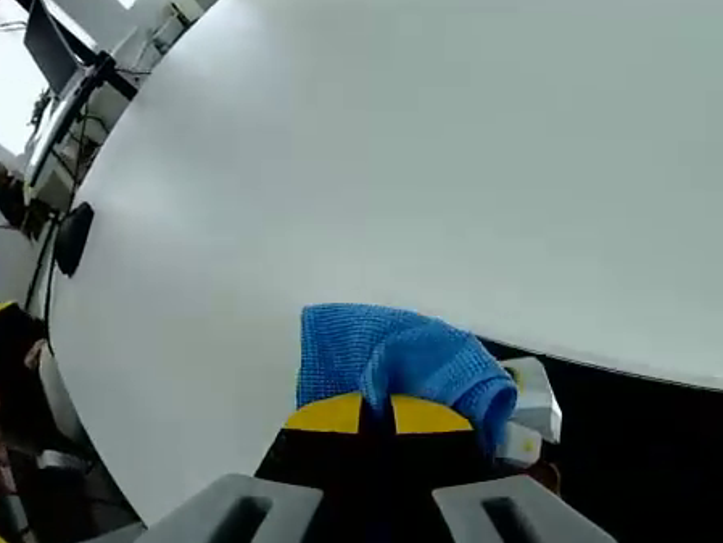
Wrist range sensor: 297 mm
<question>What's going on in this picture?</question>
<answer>A gripper with yellow tips is at a blue textured cloth by the edge of a white table, with a dark screen and other equipment in the background.</answer>
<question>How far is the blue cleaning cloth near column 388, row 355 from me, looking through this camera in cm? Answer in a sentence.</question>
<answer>It's roughly 11.3 centimeters from the lens.</answer>
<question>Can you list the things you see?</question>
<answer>I see a blue cloth, a white table, gripper fingers with yellow tips, a dark screen and some cables.</answer>
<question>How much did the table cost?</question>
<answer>I can't tell what the table cost from a photo.</answer>
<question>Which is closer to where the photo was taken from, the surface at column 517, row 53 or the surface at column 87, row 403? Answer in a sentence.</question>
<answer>The surface at column 517, row 53 is closer.</answer>
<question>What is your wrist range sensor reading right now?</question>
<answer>My wrist range sensor reads 297 mm.</answer>
